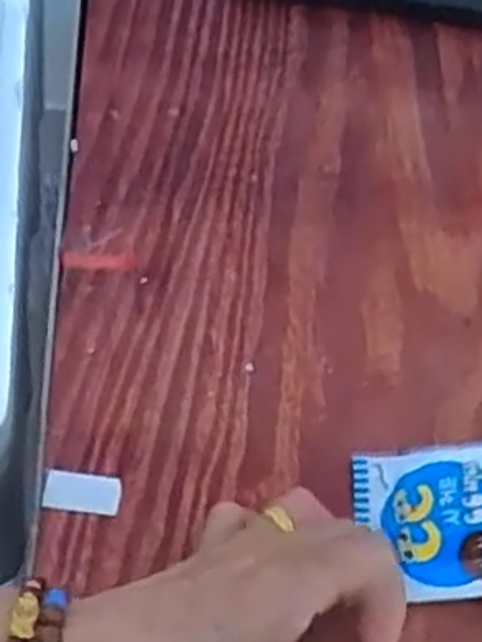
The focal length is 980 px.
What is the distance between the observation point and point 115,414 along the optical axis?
43.9 cm

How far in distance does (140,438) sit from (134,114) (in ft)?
0.613

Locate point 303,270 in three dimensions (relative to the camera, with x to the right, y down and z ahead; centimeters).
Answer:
(3.0, -2.4, 49.7)

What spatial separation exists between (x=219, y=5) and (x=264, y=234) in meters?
0.155

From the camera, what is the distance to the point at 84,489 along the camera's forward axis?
42.0 centimetres

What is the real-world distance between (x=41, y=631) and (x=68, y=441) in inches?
5.16

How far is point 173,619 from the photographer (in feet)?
1.036

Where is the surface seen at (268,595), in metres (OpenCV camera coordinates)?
(0.009, 0.092, 0.323)

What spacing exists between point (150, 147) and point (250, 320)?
0.369ft

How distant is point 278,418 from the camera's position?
449 millimetres

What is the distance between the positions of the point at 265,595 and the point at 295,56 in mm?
340

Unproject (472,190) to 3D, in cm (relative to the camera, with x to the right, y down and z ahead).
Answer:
(12.0, -6.7, 53.4)

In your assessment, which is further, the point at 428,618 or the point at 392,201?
the point at 392,201

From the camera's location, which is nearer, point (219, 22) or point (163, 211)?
point (163, 211)

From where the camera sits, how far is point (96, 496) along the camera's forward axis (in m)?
0.418

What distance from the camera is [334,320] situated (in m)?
0.482

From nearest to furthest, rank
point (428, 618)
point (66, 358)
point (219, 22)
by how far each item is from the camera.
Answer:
point (428, 618) → point (66, 358) → point (219, 22)

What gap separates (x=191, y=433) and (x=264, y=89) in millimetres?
209

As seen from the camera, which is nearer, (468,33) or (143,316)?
(143,316)

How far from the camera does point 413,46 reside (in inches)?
22.91

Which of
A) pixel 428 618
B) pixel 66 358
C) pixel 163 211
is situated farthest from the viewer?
pixel 163 211

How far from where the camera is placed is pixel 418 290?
49.8cm

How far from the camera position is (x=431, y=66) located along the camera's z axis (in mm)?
574
